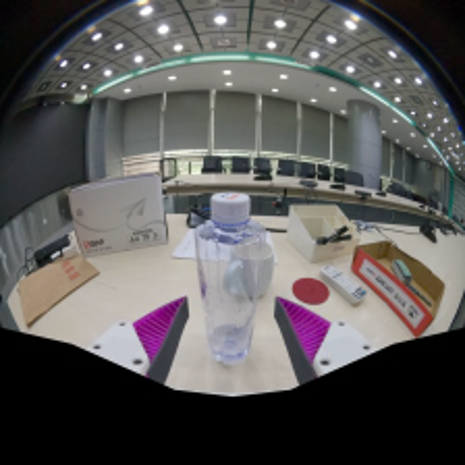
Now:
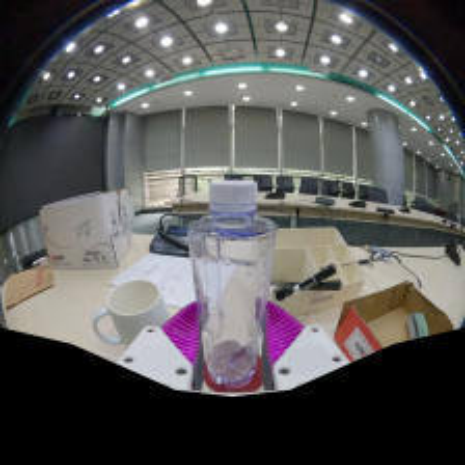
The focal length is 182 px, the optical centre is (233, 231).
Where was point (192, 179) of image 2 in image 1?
[171, 162]
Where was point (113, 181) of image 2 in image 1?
[94, 168]
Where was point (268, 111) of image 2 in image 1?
[248, 96]
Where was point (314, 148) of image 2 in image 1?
[291, 132]
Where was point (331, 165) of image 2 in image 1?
[307, 148]
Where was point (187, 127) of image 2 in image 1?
[167, 111]
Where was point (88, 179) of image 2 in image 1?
[70, 168]
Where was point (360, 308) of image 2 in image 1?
[364, 250]
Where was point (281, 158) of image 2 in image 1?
[258, 141]
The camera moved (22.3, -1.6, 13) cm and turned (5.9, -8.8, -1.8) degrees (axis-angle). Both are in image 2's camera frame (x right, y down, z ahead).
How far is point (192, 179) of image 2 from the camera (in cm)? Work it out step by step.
In image 1: (171, 162)
Lens distortion: too large to triangulate
Depth ≈ 476.9 cm
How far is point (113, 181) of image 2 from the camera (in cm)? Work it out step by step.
In image 1: (94, 168)
Lens distortion: too large to triangulate
Depth ≈ 376.1 cm
